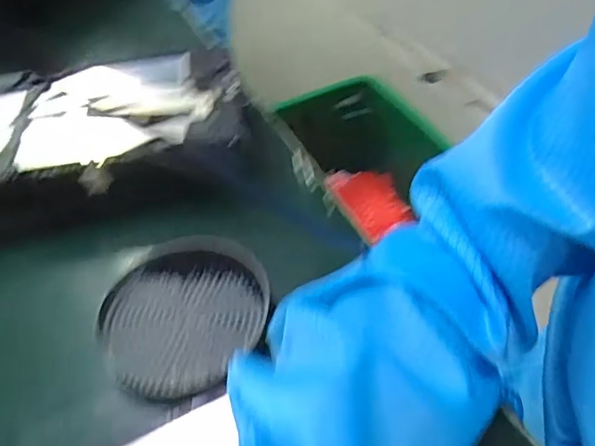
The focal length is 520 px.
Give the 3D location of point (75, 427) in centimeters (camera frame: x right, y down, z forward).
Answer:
(-13.7, 12.7, 32.6)

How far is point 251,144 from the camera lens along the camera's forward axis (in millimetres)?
433

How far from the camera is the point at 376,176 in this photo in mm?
806

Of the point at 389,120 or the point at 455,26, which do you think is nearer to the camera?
the point at 389,120

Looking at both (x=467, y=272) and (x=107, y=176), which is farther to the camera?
(x=107, y=176)

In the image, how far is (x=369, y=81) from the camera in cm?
74.9

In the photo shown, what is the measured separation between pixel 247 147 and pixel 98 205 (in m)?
0.128

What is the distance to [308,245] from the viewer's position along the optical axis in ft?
1.382

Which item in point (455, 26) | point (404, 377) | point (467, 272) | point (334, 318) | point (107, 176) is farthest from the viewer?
point (455, 26)

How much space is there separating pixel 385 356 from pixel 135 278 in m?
0.230

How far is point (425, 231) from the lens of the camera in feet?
0.979

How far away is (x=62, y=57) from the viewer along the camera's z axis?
0.791 m

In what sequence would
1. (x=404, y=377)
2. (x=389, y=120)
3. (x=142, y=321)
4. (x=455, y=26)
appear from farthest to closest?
(x=455, y=26)
(x=389, y=120)
(x=142, y=321)
(x=404, y=377)

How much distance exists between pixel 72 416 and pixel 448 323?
239mm

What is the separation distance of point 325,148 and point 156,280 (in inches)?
17.73

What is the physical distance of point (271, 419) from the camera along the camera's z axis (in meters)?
0.191

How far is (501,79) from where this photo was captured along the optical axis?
1.392 metres

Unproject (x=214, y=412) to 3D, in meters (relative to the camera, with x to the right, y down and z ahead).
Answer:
(-0.049, 0.111, 0.306)

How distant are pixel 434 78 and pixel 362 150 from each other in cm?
72.7

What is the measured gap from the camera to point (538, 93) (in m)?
0.269

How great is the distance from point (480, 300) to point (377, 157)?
1.825 ft

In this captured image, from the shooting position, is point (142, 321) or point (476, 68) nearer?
point (142, 321)

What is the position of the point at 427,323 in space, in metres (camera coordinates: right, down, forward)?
(0.064, 0.049, 0.253)
